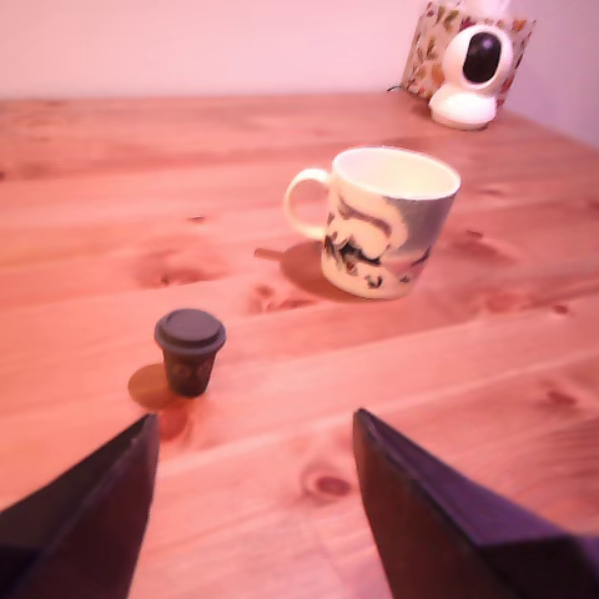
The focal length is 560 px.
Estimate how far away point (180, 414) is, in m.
0.293
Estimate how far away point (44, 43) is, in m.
0.648
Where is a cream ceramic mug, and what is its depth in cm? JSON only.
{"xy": [365, 246], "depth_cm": 37.2}
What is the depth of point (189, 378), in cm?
29.4
